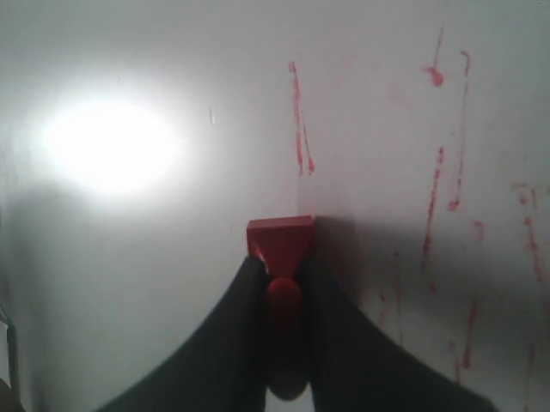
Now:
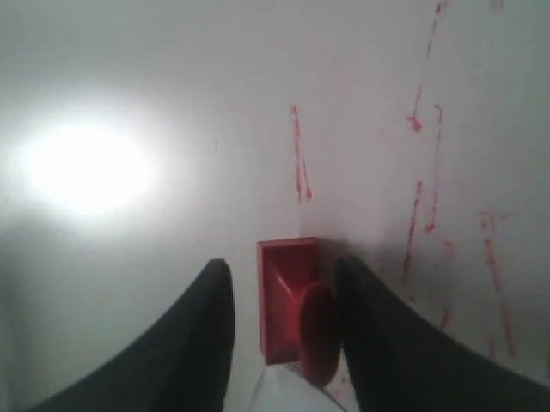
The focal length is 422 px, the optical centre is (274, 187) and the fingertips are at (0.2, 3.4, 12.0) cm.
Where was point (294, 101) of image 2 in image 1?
[293, 57]
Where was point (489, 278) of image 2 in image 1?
[529, 266]
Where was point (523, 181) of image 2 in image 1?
out of view
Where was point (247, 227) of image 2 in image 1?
[245, 205]
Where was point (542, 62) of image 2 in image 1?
out of view
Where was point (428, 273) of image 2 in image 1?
[452, 259]
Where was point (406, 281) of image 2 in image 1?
[426, 268]
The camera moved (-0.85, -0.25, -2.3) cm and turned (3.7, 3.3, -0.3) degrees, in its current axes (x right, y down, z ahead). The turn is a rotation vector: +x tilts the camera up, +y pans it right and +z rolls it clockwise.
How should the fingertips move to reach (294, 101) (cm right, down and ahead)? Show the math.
In image 1: (293, 57)
Lens distortion: small
With the camera's turn undone = (293, 57) rotated by (-3.7, -3.3, 0.3) degrees = (269, 86)
Disparity in x = 269 - 294 = -25 px
Pixels from centre = 269 - 274 = -5 px
Depth = (focal length * move right - pixels from centre * move ahead) / disparity = (422 * (-0.85) - (-5) * (-2.3)) / (-25) = (-358.7 - 11.5) / (-25) = -370.2 / (-25) = 14.8 cm
Right of the camera = (x - centre x) * depth / focal length = (294 - 274) * 14.8 / 422 = 0.7 cm
Down from the camera = (y - centre y) * depth / focal length = (101 - 187) * 14.8 / 422 = -3.0 cm
Offset = (right, down, depth) - fingertips = (0.7, -3.0, 14.8) - (0.2, 3.4, 12.0) = (0.5, -6.4, 2.8) cm
Between the fingers? no
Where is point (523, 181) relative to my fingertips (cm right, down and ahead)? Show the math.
In image 1: out of view, so can't triangulate
Estimated depth ≈ 10.8 cm
Right of the camera = (x - centre x) * depth / focal length = (523 - 274) * 10.8 / 422 = 6.4 cm
Down from the camera = (y - centre y) * depth / focal length = (181 - 187) * 10.8 / 422 = -0.2 cm
Offset = (right, down, depth) - fingertips = (6.4, -0.2, 10.8) - (0.2, 3.4, 12.0) = (6.2, -3.6, -1.2) cm
Between the fingers? no
